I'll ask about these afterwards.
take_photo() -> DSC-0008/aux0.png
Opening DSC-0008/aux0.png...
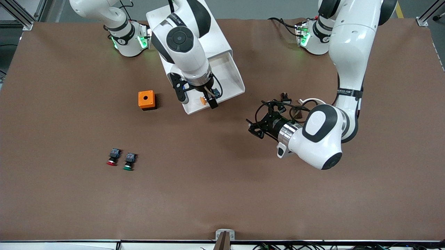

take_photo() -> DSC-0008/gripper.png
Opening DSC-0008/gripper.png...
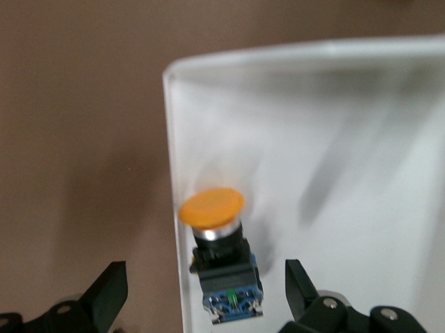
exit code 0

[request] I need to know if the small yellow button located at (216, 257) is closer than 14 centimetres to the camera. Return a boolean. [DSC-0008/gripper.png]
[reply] False
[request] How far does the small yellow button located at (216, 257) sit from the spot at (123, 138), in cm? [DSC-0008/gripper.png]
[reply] Approximately 22.7 centimetres.
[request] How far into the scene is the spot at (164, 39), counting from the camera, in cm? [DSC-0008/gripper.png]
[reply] Approximately 34.9 centimetres.
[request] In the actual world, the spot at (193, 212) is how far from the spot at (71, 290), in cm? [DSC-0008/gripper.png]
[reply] Approximately 33.8 centimetres.
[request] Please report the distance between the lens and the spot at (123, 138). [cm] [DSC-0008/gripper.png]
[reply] Approximately 38.3 centimetres.
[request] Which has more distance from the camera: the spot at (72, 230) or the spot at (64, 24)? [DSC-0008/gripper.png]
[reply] The spot at (72, 230).
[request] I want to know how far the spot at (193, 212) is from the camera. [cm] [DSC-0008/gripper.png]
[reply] Approximately 26.9 centimetres.
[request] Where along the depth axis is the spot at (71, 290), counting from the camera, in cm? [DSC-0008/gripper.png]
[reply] Approximately 45.3 centimetres.
